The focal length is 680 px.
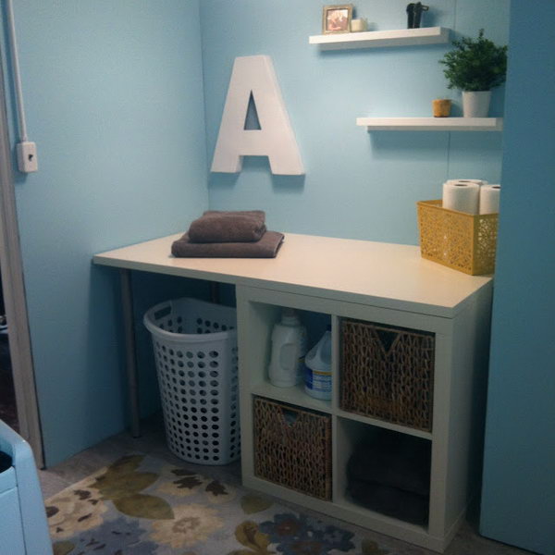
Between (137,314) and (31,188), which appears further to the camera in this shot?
(137,314)

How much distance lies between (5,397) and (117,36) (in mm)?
1571

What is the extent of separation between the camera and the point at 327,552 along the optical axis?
1.94m

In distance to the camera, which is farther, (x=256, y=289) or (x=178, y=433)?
(x=178, y=433)

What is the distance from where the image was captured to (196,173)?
9.37ft

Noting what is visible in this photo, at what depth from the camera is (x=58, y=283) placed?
2.33 m

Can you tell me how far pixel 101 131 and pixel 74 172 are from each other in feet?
0.62

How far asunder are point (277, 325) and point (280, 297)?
203mm

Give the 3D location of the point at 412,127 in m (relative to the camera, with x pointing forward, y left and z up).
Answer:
(2.33, -0.46, 0.51)

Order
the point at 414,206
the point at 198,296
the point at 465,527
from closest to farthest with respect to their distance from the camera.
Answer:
the point at 465,527 < the point at 414,206 < the point at 198,296

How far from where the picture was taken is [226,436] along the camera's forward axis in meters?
2.40

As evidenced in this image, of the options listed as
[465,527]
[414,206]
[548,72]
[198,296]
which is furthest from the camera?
[198,296]

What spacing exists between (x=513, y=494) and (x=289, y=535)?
2.15 ft

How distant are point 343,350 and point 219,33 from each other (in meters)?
1.46

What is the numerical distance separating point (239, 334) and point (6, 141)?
935 millimetres

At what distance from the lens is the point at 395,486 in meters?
2.00

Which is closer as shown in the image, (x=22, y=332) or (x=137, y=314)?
(x=22, y=332)

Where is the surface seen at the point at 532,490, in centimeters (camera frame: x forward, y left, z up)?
(187, -70, -58)

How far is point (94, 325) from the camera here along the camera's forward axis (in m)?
2.49

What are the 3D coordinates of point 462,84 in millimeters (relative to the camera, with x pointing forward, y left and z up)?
(2148, -583, 606)

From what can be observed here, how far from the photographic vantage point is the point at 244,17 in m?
2.65

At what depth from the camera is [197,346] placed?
2281mm

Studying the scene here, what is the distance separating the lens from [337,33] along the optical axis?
7.87 feet
